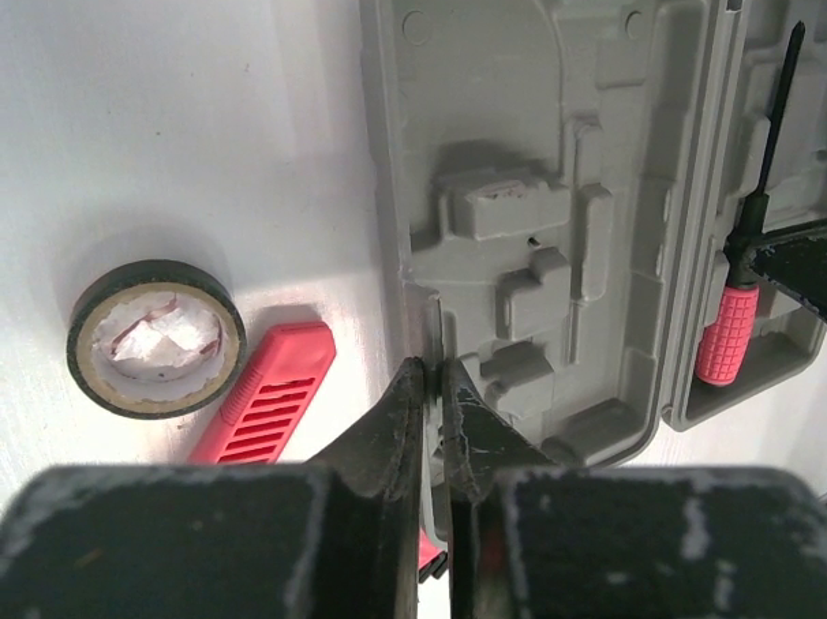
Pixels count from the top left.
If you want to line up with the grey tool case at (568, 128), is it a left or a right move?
right
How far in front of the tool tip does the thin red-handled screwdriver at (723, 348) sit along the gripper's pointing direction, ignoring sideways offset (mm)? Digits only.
66
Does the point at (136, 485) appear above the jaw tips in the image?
no
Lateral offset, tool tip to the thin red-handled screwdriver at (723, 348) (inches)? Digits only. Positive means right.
+5.5
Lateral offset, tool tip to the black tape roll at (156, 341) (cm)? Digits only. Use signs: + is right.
-7.5
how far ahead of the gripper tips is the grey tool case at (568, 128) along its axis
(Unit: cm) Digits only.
7.7
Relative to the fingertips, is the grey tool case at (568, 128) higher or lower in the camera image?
higher
